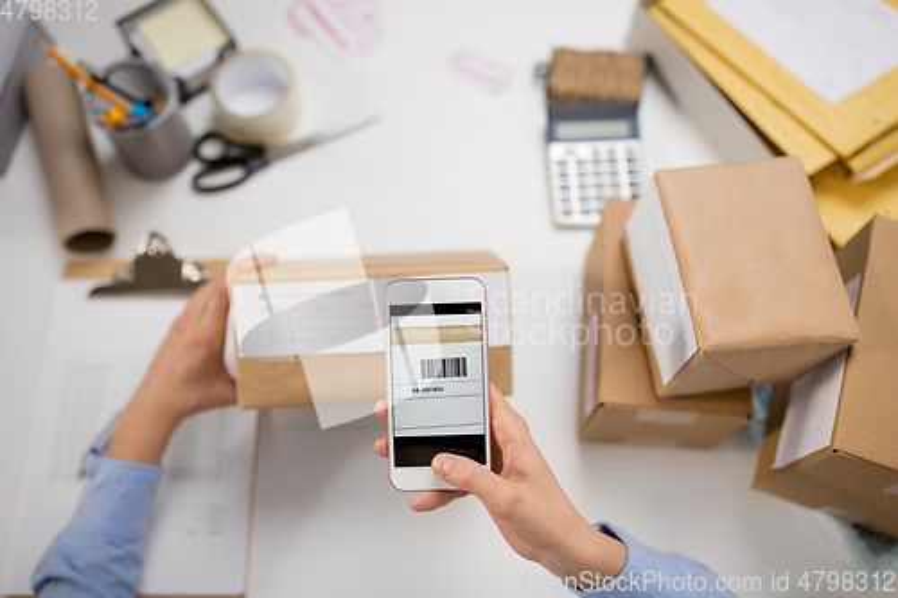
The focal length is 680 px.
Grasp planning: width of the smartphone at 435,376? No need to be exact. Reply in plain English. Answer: 3 inches
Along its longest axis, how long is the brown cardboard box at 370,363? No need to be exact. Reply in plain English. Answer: Probably 8 inches.
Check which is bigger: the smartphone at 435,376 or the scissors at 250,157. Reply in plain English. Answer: The scissors is bigger in reality.
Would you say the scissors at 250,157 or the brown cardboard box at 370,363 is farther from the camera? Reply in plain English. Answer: The scissors is the more distant one.
